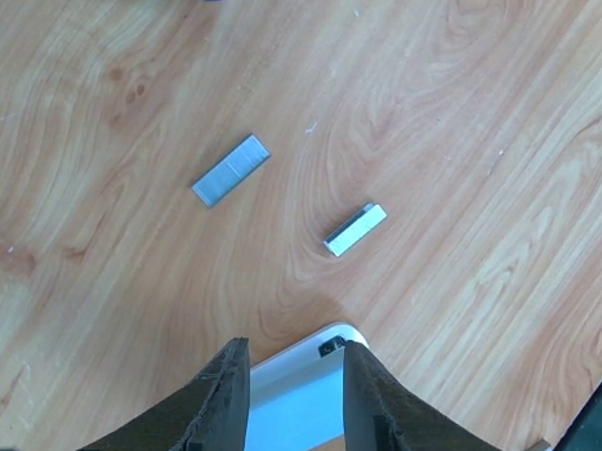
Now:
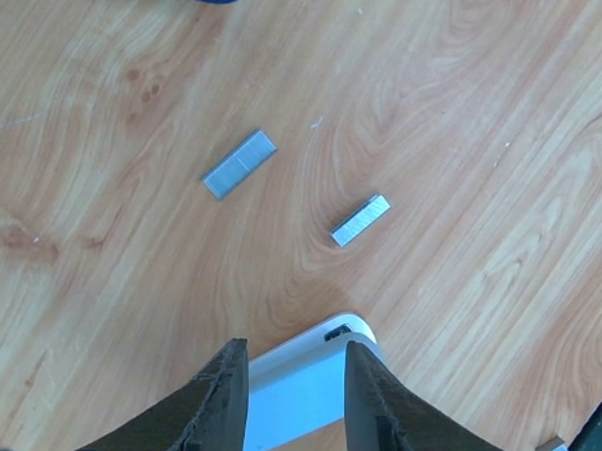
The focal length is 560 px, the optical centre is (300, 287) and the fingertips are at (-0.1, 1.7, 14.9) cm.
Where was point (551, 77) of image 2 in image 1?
[544, 86]
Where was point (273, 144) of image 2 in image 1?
[266, 150]
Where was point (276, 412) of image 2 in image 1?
[269, 429]
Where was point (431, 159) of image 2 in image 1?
[426, 166]
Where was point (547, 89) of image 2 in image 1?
[540, 97]
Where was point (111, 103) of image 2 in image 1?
[93, 104]
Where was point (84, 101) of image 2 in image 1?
[63, 101]
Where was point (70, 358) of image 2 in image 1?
[49, 374]
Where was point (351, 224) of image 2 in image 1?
[346, 233]
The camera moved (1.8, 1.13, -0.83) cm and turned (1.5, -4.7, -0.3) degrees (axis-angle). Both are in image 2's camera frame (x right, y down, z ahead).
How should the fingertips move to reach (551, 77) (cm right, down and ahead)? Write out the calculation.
In image 1: (544, 86)
Lens distortion: small
Without the rotation = (544, 86) rotated by (-1.5, 4.7, 0.3) degrees = (599, 96)
Disparity in x = 599 − 551 = 48 px
Pixels from centre = 599 − 300 = 299 px
Depth = (focal length × move right − pixels from centre × move ahead) / disparity = (560 × 1.8 − 299 × (-0.83)) / 48 = (1008 − (-248.17)) / 48 = 1256.17 / 48 = 26.2 cm
Right of the camera ≈ 11.9 cm
Down from the camera ≈ -9.9 cm
Offset = (right, down, depth) − fingertips = (11.9, -9.9, 26.2) − (-0.1, 1.7, 14.9) = (12.0, -11.6, 11.3) cm
Between the fingers? no
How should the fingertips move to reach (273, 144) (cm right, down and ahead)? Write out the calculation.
In image 1: (266, 150)
Lens distortion: small
Without the rotation = (266, 150) rotated by (-1.5, 4.7, 0.3) degrees = (313, 166)
Disparity in x = 313 − 273 = 40 px
Pixels from centre = 313 − 300 = 13 px
Depth = (focal length × move right − pixels from centre × move ahead) / disparity = (560 × 1.8 − 13 × (-0.83)) / 40 = (1008 − (-10.79)) / 40 = 1018.79 / 40 = 25.5 cm
Right of the camera = (x − centre x) × depth / focal length = (273 − 300) × 25.5 / 560 = -1.2 cm
Down from the camera = (y − centre y) × depth / focal length = (144 − 287) × 25.5 / 560 = -6.5 cm
Offset = (right, down, depth) − fingertips = (-1.2, -6.5, 25.5) − (-0.1, 1.7, 14.9) = (-1.1, -8.2, 10.6) cm
Between the fingers? no
